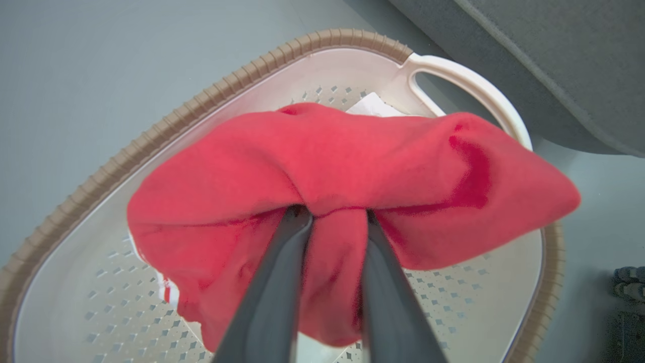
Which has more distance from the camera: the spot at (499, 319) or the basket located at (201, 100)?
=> the spot at (499, 319)
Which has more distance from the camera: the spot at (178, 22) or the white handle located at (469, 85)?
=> the spot at (178, 22)
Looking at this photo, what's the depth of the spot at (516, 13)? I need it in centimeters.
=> 21.8 cm
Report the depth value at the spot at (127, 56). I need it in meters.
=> 0.291 m
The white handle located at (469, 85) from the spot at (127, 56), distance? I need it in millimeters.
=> 370 mm
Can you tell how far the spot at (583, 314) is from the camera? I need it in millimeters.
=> 311 mm
